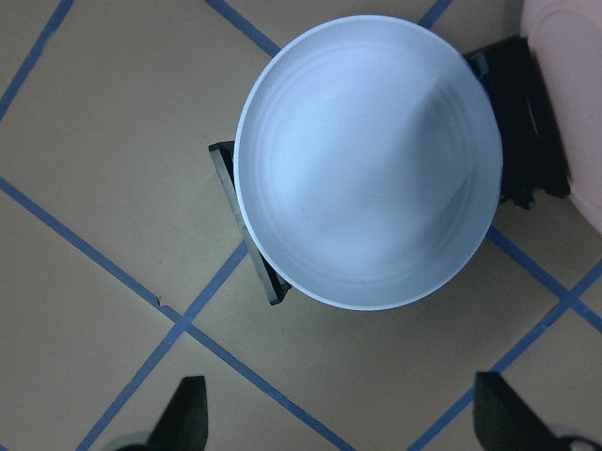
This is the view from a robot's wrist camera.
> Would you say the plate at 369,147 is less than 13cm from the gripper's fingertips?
No
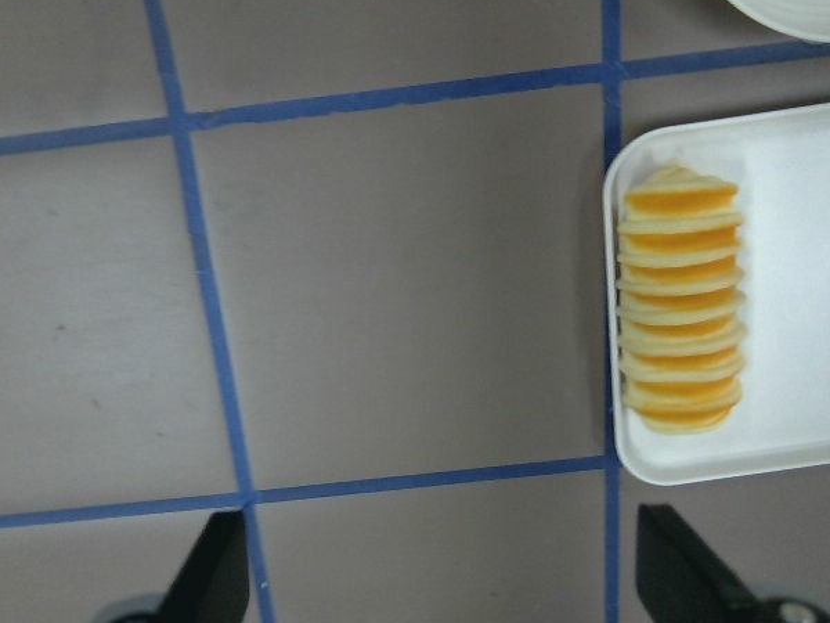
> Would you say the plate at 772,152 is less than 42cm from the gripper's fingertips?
Yes
